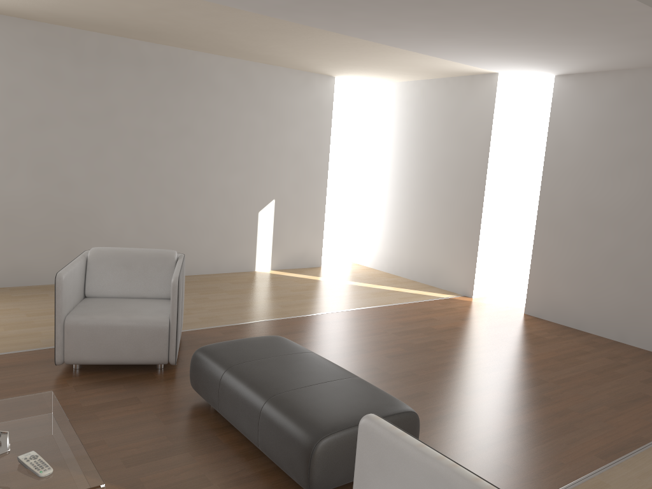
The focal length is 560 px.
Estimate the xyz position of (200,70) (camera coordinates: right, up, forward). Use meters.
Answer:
(-1.43, 1.98, 6.44)

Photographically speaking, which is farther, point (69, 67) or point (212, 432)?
point (69, 67)

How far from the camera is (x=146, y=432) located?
2972 mm

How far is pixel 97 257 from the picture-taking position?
4169 mm

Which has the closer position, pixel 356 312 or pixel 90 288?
pixel 90 288

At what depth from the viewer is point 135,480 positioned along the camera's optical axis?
100 inches

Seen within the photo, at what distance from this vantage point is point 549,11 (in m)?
3.54

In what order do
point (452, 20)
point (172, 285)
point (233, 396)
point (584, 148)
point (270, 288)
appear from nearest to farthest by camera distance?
point (233, 396)
point (172, 285)
point (452, 20)
point (584, 148)
point (270, 288)

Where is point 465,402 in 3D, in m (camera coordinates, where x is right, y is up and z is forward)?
(0.90, -1.03, 3.66)

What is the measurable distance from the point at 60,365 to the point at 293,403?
77.7 inches

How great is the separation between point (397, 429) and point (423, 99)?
6.06 m

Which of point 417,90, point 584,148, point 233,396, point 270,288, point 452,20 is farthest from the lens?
point 417,90

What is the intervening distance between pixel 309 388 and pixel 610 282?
378cm

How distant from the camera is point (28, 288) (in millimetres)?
5632

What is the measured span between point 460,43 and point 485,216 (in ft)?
8.12

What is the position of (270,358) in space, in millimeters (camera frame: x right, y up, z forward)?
(-313, -649, 3205)

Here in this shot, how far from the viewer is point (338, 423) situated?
2503 millimetres

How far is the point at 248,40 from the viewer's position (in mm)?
5563

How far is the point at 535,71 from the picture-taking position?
5.63 m

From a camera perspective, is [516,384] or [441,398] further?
[516,384]

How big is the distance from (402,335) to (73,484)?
11.2ft

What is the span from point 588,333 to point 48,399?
4818 millimetres

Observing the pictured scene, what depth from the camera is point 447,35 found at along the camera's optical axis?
4.40m
